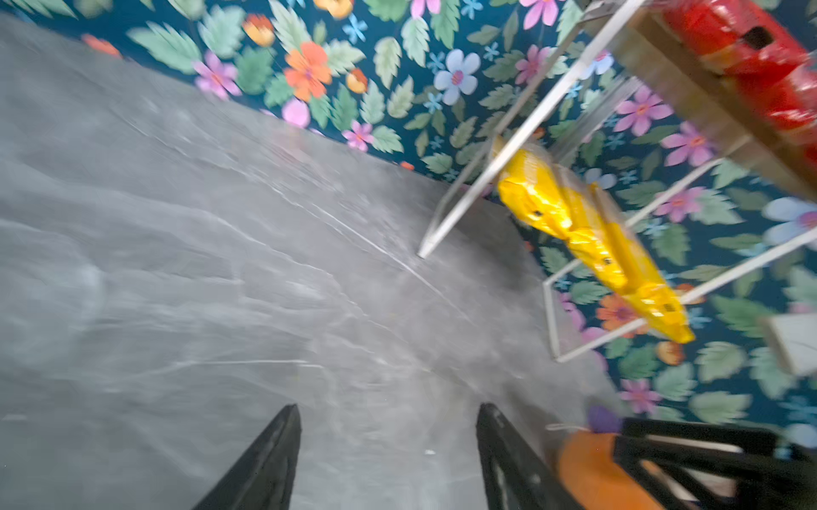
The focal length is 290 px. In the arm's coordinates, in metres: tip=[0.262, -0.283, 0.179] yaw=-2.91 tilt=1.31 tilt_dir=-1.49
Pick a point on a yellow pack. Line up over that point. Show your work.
Yellow pack: at (526, 186)
Where the gripper would land: (263, 503)
Gap right in the picture ≈ 0.152 m
Gap up in the picture ≈ 0.232 m
Picture right, in the arm's axes = (cos(yaw), sin(yaw)) = (cos(-2.91), sin(-2.91)) = (-0.973, -0.230)
Picture up, in the arm's axes = (-sin(yaw), cos(yaw)) = (0.230, -0.973)
Move = gap right × picture right + gap up × picture up = 0.152 × (-0.973, -0.230) + 0.232 × (0.230, -0.973) = (-0.095, -0.261) m
New position = tip + move = (0.262, -0.283) + (-0.095, -0.261) = (0.167, -0.544) m
Length of the move = √((-0.095)² + (-0.261)²) = 0.278 m
Lined up already (within 0.02 m)? 0.278 ≥ 0.02, so no
